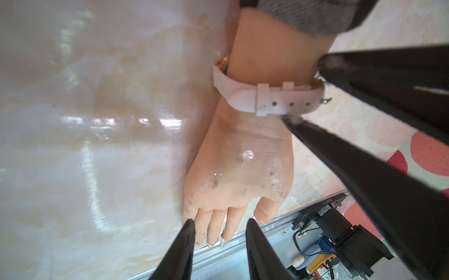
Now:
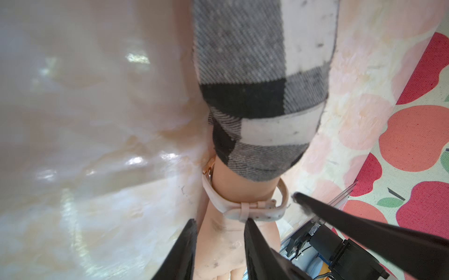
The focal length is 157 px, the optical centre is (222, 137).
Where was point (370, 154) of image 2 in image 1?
[398, 151]
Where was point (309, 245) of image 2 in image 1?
[314, 225]
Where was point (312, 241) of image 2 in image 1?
[319, 221]
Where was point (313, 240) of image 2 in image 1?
[321, 220]
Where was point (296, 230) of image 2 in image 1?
[307, 206]
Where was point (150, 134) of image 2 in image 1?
[218, 19]
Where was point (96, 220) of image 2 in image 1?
[153, 103]
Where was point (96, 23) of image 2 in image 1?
out of view
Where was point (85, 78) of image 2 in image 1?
out of view
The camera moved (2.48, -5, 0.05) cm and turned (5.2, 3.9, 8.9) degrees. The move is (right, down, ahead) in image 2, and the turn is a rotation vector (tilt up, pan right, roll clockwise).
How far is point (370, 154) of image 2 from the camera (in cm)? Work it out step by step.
Match in image 1: (398, 151)
Lens distortion: small
With the camera's turn undone = (398, 151) rotated by (-5.2, -3.9, -8.9) degrees = (377, 139)
Disparity in y = 139 - 154 = -15 px
Pixels from centre = 139 - 137 = 2 px
Depth = (focal length · move down - pixels from centre · move ahead) / disparity = (157 · (-5) - 2 · 0.05) / (-15) = (-785 - 0.1) / (-15) = -785.1 / (-15) = 52.3 cm
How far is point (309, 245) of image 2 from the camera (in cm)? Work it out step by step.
Match in image 1: (314, 225)
Lens distortion: small, but non-square pixels can throw off triangulation
Depth ≈ 44.8 cm
